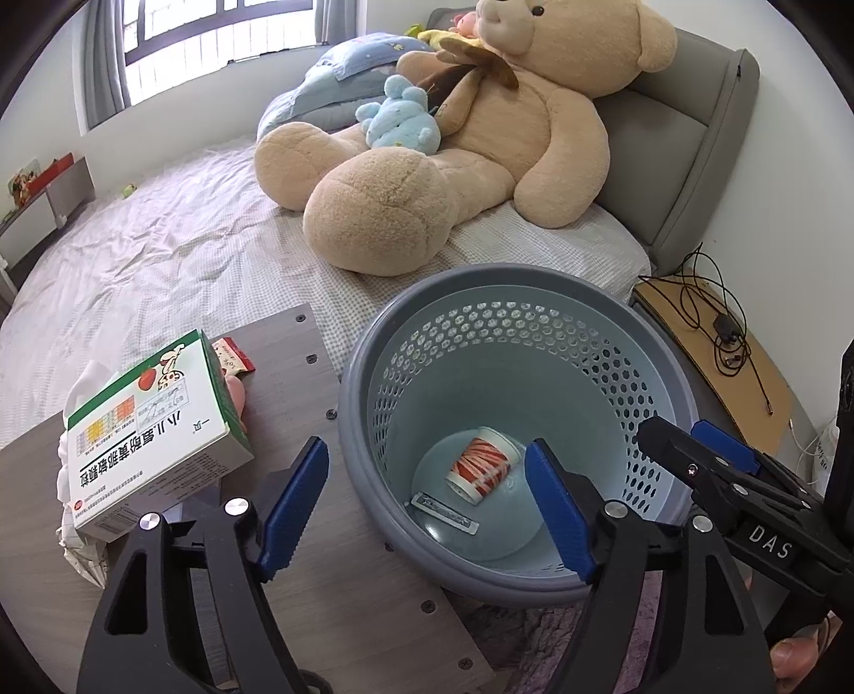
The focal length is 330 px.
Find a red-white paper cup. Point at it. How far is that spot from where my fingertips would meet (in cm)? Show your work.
Where the fingertips would meet: at (427, 443), depth ~ 13.1 cm
Red-white paper cup: at (490, 456), depth ~ 38.5 cm
Forward = object depth - fingertip depth = 38.5 - 13.1 = 25.4 cm
Right of the fingertips ~ 7.8 cm
Down from the fingertips ~ 8.7 cm
Total distance = sqrt(forward**2 + right**2 + down**2) = sqrt(25.4**2 + 7.8**2 + 8.7**2) = 28.0 cm
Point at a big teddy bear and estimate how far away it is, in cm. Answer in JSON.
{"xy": [529, 143], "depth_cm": 57.4}
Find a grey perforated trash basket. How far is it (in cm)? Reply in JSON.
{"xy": [529, 353], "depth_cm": 33.9}
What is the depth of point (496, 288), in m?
0.288
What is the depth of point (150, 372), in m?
0.134
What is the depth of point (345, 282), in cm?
44.0
